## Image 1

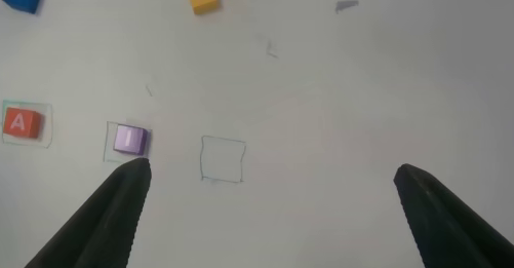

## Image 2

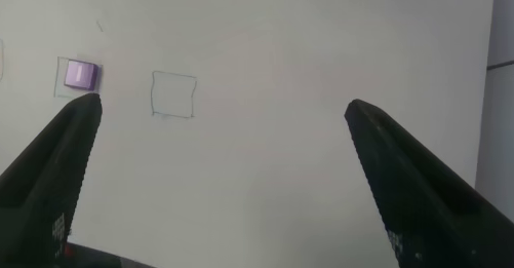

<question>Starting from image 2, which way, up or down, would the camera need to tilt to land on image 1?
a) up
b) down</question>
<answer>a) up</answer>
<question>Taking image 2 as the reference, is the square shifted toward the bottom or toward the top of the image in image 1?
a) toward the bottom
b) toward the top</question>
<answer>a) toward the bottom</answer>
